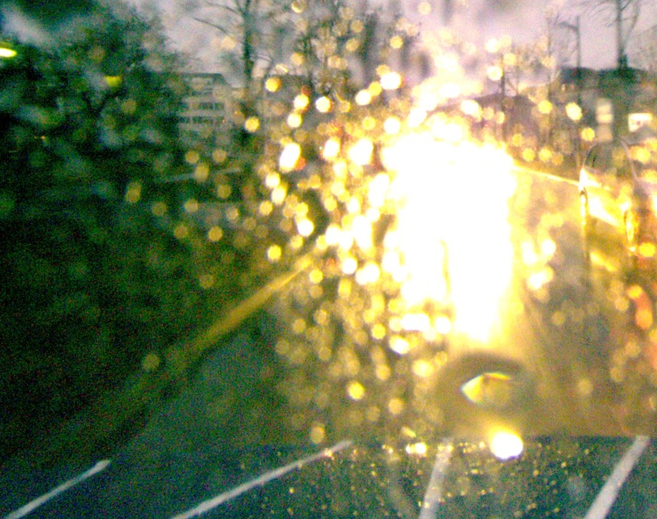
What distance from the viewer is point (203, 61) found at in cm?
4230

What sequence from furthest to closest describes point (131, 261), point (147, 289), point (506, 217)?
point (506, 217) → point (131, 261) → point (147, 289)

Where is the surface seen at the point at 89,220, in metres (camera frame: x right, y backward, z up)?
(-5.00, -13.84, 0.96)

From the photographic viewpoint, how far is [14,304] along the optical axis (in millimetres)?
6485

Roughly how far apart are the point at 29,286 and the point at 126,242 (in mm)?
3004

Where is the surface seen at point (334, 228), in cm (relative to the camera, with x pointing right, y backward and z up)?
(18, -1259, 69)

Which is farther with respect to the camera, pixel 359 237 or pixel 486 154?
pixel 486 154

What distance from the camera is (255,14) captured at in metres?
18.3

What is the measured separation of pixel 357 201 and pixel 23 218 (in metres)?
8.06

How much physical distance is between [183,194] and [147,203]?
8.47 feet

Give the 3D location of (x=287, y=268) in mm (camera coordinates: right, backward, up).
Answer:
(-484, -8039, -85)

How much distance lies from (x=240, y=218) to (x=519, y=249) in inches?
286

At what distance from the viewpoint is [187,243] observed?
33.8 ft

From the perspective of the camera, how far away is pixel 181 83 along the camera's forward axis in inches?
1833

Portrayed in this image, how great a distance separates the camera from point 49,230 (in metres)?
12.6

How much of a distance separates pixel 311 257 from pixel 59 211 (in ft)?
30.9

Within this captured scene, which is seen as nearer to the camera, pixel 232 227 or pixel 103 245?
pixel 103 245

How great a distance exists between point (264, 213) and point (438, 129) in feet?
19.3

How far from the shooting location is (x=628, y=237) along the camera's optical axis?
24.9ft

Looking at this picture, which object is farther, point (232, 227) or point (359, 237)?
point (232, 227)

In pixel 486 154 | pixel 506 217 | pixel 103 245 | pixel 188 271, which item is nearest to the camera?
pixel 188 271

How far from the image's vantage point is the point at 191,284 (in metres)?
7.20

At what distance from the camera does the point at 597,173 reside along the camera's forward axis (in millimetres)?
8752
